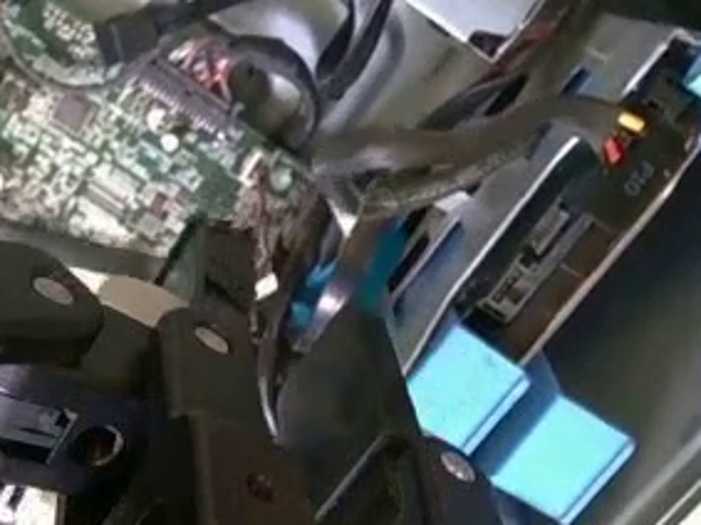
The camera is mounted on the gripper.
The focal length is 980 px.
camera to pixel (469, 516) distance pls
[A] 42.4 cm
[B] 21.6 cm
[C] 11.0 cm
C
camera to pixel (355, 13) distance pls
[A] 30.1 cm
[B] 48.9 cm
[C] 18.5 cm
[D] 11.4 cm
A
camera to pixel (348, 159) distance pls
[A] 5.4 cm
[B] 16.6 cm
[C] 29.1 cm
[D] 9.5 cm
B
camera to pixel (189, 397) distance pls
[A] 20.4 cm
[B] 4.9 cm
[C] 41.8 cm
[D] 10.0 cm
D
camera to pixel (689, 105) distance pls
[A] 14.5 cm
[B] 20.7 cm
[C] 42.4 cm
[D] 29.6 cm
B
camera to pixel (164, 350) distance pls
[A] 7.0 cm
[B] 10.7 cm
B
